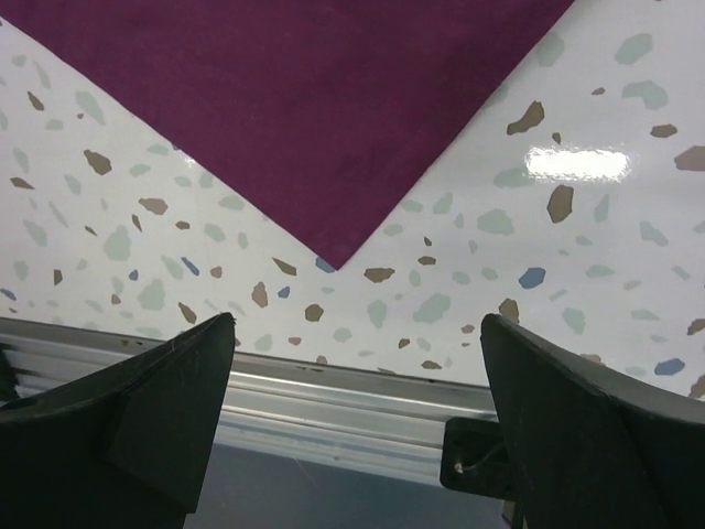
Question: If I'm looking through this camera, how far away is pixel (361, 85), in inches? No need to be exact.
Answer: 9 in

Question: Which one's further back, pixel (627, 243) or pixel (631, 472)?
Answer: pixel (627, 243)

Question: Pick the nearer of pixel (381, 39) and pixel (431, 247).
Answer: pixel (381, 39)

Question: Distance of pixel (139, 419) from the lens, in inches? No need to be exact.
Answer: 3 in

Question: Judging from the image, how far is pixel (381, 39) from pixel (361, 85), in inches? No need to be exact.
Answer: 1 in

